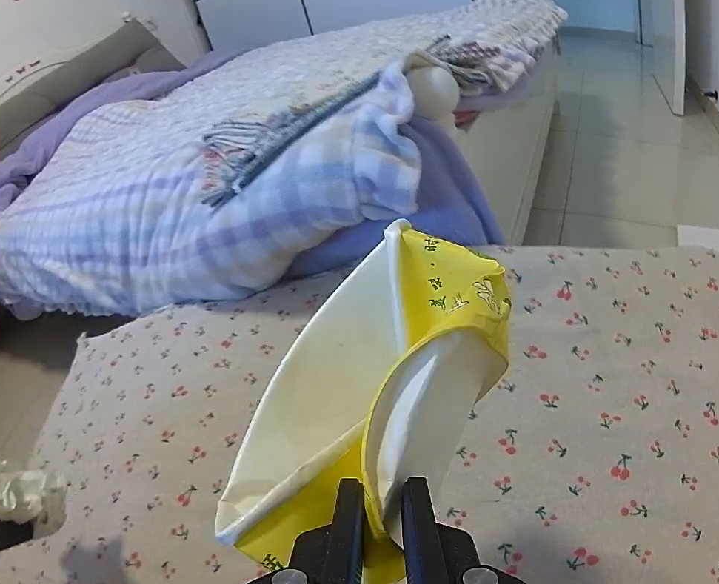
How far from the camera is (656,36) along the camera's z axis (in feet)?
5.643

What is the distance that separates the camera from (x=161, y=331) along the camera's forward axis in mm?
458

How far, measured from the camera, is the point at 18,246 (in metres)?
0.810

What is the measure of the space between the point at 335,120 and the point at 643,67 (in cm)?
270.4

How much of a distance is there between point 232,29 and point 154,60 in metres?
0.609

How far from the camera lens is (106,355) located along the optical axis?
47.2cm

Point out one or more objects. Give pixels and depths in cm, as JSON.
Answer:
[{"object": "bed", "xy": [639, 447], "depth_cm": 23.5}]

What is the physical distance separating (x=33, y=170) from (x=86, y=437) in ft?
4.286

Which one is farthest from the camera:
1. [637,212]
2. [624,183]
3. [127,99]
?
[127,99]

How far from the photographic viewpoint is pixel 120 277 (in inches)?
23.17

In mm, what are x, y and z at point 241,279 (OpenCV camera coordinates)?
(-113, -14, 428)

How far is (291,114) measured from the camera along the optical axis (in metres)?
0.398

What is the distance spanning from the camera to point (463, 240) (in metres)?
0.396

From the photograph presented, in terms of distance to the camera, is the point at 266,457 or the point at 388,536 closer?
the point at 388,536

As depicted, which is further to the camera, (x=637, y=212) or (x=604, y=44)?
(x=604, y=44)

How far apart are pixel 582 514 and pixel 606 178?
1.165m

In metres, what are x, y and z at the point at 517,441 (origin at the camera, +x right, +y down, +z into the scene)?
(0.100, 0.092, 0.265)

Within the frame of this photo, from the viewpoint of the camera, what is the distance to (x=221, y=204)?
1.358 feet
